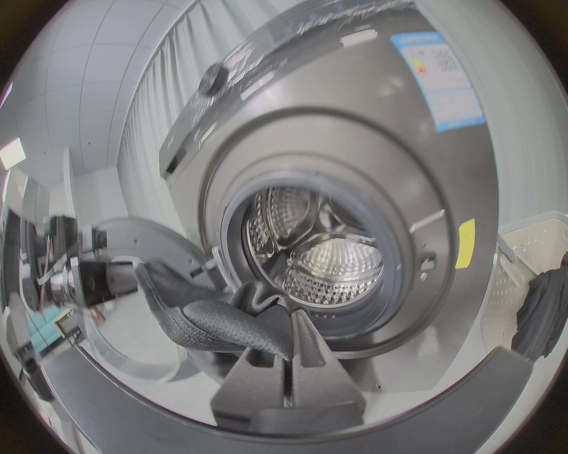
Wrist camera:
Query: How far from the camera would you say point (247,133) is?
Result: Roughly 19.3 centimeters.
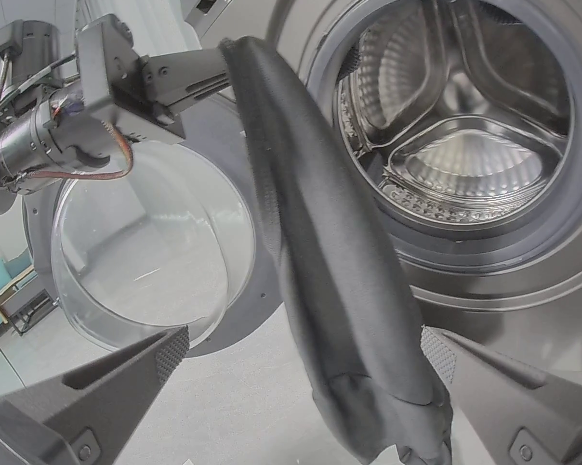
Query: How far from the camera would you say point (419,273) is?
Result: Roughly 32.5 centimeters.
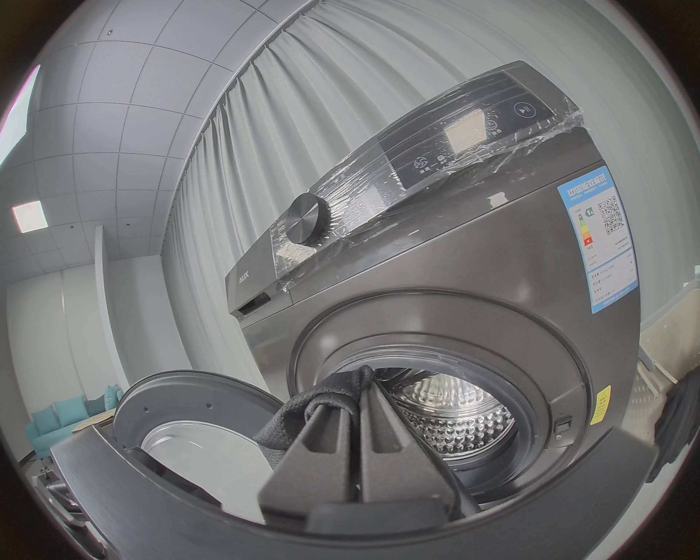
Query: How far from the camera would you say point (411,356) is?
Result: Roughly 18.8 centimeters.
